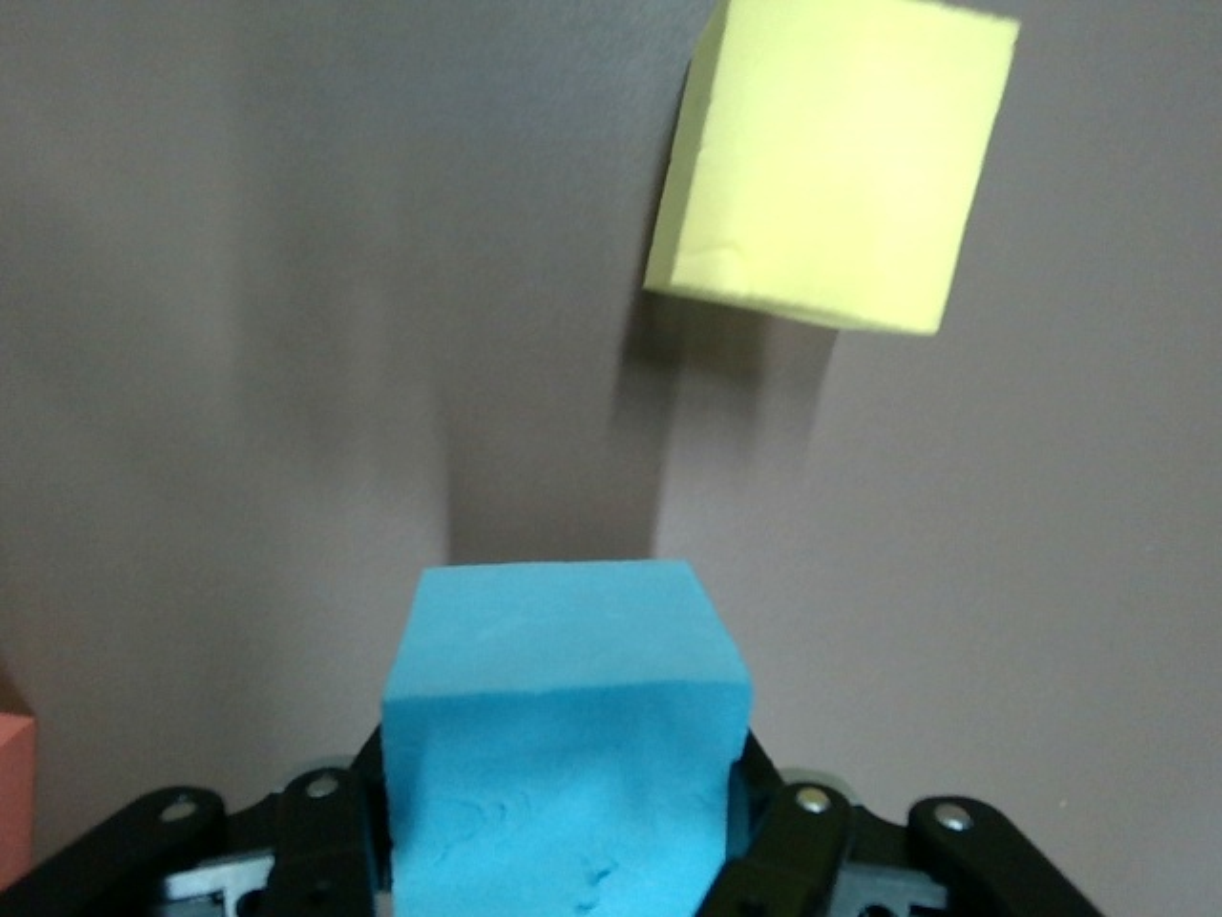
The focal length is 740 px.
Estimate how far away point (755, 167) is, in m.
0.150
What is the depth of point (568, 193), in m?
0.205
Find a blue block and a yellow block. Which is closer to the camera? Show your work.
Blue block: at (566, 705), depth: about 11.6 cm
Yellow block: at (833, 132), depth: about 15.0 cm
Compare the depths: 11.6 < 15.0
Answer: blue block
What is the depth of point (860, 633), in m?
0.239
